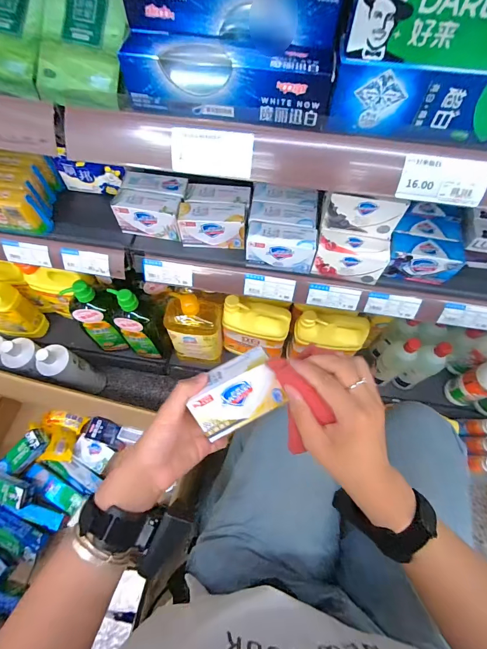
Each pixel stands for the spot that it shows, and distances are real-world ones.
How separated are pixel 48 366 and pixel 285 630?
2.186 ft

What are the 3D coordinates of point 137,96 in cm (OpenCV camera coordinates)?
(-9.8, -21.1, 30.6)

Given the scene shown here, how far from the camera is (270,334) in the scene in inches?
28.50

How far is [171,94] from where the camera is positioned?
0.300 metres

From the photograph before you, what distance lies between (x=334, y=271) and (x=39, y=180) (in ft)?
1.583

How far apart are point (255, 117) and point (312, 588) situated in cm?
53.2

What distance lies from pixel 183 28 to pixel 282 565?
59.6 centimetres

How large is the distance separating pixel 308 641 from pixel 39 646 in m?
0.225

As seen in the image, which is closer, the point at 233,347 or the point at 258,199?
the point at 258,199

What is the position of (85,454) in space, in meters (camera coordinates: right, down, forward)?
(-0.412, 0.340, 0.864)

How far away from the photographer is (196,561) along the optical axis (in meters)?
0.461

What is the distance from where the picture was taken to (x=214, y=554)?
448mm

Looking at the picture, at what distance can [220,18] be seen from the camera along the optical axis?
27.6cm

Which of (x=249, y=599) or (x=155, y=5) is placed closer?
(x=155, y=5)

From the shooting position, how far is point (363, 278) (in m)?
0.496

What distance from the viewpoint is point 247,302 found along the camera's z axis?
27.13 inches

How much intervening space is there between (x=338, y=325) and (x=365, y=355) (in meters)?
0.268

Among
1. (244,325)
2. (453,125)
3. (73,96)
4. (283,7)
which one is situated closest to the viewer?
(283,7)

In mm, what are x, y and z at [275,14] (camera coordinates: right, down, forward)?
(26, -247, 264)

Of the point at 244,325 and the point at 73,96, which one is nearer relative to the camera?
the point at 73,96

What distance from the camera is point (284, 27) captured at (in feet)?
0.878

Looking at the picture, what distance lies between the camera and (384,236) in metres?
0.465

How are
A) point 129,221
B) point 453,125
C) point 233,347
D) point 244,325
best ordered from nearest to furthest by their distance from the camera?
point 453,125 < point 129,221 < point 244,325 < point 233,347
